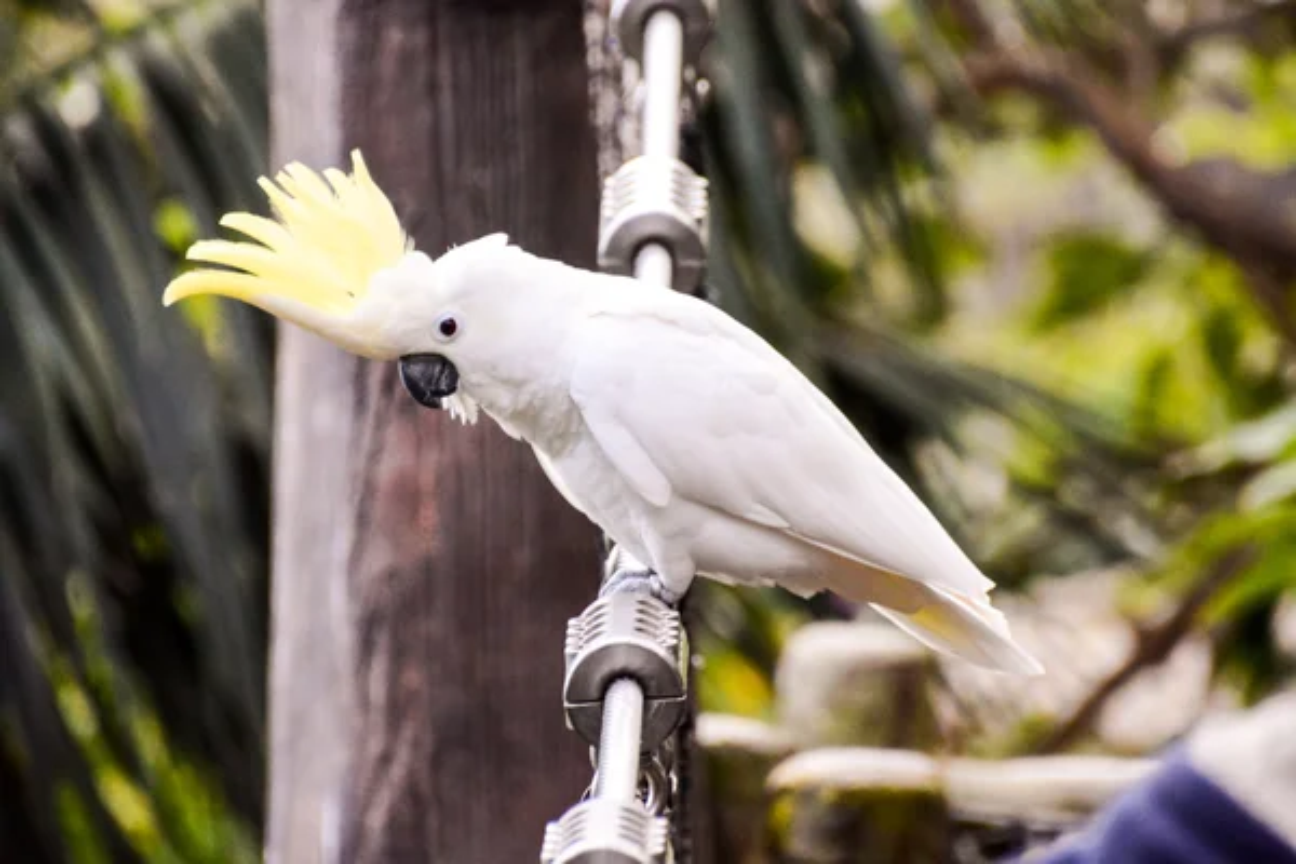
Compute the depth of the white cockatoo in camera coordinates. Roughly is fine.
1.19 m
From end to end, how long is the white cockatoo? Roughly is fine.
0.47 m
